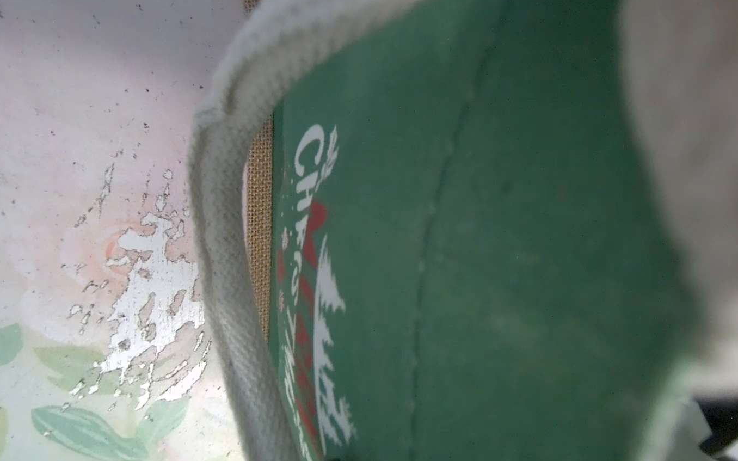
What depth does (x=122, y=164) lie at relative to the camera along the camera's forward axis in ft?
0.68

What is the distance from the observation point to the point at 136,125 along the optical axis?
206 millimetres

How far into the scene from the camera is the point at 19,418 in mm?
213

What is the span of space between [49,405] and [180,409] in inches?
2.53

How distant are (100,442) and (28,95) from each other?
0.596 ft

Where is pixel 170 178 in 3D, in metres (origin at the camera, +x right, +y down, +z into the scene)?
(-0.108, -0.026, 0.217)

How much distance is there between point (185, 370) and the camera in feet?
0.79

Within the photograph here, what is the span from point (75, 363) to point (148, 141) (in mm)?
122

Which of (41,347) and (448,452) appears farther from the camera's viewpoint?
(41,347)

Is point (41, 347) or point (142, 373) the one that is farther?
point (142, 373)

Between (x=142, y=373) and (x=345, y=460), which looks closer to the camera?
(x=345, y=460)

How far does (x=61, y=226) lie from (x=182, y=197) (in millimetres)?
55

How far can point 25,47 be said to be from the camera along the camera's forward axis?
0.19 metres

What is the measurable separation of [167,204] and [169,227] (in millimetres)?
12

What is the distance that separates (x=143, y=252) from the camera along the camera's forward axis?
0.22 m

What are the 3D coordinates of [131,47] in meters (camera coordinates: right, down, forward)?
(-0.117, -0.085, 0.199)

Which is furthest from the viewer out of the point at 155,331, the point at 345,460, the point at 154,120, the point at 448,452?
the point at 155,331

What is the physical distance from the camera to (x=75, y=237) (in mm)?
207

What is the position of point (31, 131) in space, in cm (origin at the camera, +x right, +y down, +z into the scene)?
(-15.8, -4.4, 19.3)

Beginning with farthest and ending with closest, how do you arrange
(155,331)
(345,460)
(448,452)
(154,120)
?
(155,331), (154,120), (345,460), (448,452)

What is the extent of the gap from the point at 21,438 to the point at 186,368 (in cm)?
8.3

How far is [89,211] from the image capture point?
207 mm

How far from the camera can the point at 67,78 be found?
19.4 cm
